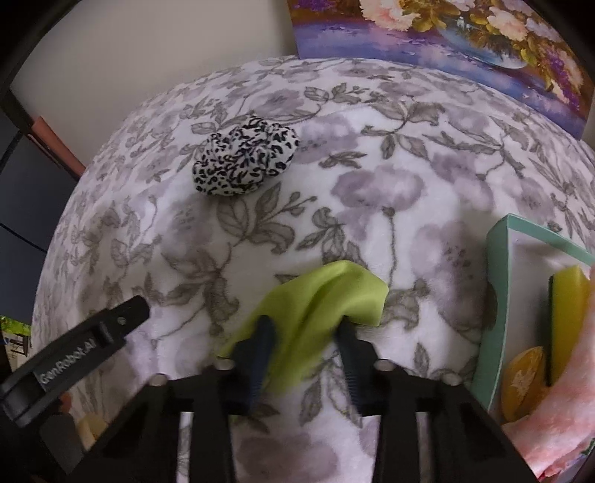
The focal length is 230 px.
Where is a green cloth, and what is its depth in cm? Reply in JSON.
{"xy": [306, 307], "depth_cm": 11.7}
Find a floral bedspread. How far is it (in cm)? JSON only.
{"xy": [409, 160], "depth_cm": 15.6}
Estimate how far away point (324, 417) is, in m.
0.108
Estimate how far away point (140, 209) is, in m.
0.194
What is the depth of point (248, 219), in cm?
16.4
